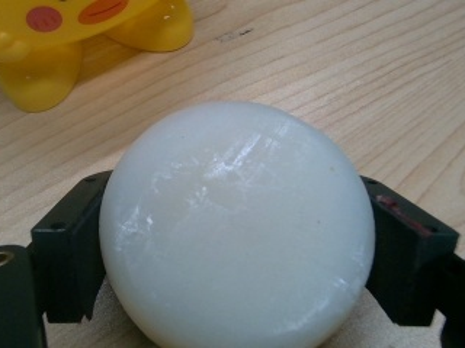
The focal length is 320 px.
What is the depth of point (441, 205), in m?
0.108
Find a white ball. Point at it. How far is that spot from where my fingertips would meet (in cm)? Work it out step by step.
Where the fingertips would meet: pixel (221, 195), depth ≈ 11.4 cm
White ball: pixel (239, 224), depth ≈ 6.0 cm
Ahead = object depth - fingertip depth = 6.0 - 11.4 = -5.4 cm
Right of the fingertips ≈ -0.1 cm
Down from the fingertips ≈ 0.2 cm
Total distance = sqrt(ahead^2 + right^2 + down^2) = sqrt((-5.4)^2 + (-0.1)^2 + 0.2^2) = 5.4 cm
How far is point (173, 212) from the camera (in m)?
0.061
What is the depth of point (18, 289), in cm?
5.5
